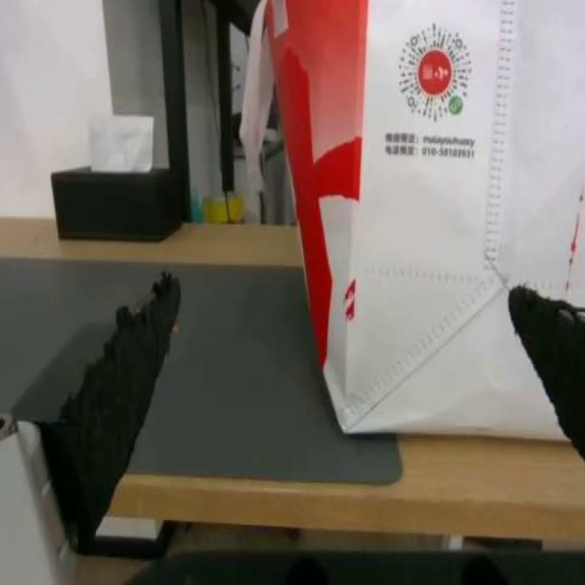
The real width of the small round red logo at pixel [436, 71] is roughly 0.8 inches.
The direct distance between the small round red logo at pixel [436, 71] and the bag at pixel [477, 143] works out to 1.7 inches.
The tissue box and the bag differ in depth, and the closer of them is the bag.
